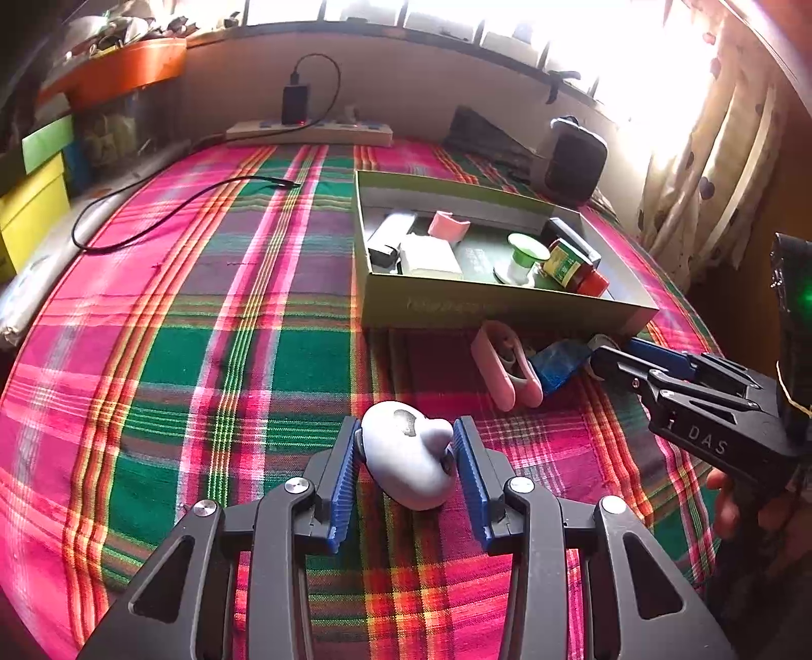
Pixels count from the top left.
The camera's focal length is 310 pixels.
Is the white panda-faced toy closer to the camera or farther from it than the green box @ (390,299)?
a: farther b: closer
b

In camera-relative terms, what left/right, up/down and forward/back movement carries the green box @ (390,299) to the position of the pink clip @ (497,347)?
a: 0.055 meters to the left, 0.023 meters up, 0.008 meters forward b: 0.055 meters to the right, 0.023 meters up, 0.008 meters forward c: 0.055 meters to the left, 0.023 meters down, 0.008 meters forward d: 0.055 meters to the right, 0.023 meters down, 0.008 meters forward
d

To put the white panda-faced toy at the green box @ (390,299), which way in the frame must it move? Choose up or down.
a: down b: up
b

